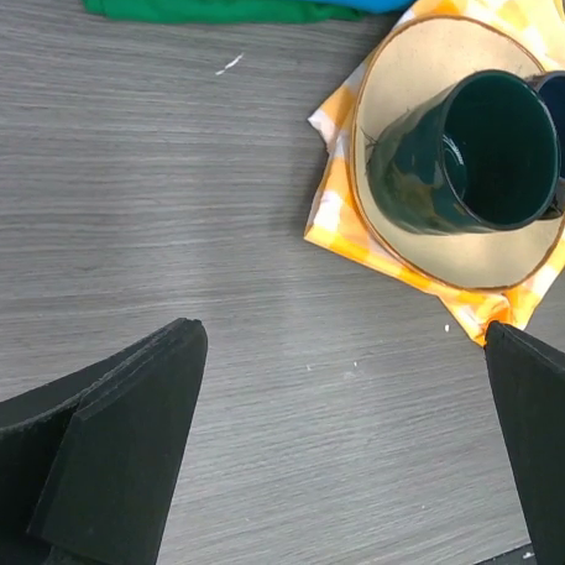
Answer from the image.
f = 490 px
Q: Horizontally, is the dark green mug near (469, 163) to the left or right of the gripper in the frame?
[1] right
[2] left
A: 1
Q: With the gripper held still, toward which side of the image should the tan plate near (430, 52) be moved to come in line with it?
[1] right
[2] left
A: 2
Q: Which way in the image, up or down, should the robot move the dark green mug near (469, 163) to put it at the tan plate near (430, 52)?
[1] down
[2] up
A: 2
